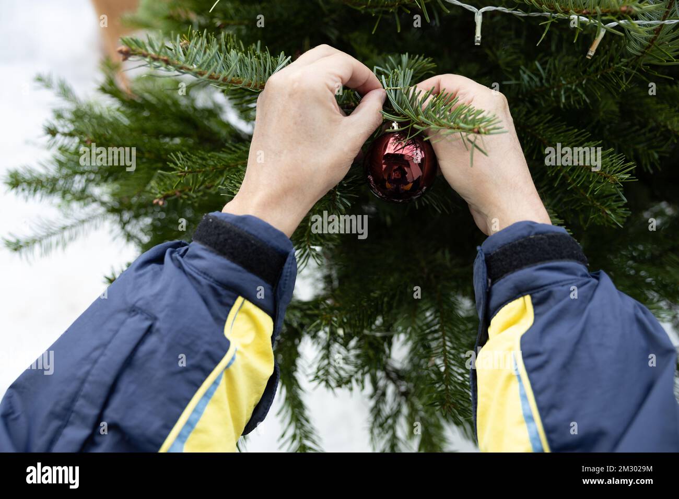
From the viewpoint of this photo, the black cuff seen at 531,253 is 55 centimetres away.
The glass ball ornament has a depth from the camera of 57 centimetres.
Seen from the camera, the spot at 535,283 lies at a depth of 54 centimetres.
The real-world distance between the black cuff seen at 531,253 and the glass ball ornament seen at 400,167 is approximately 14 centimetres.
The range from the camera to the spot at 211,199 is 76 centimetres.
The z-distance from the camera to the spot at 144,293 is 52 centimetres.
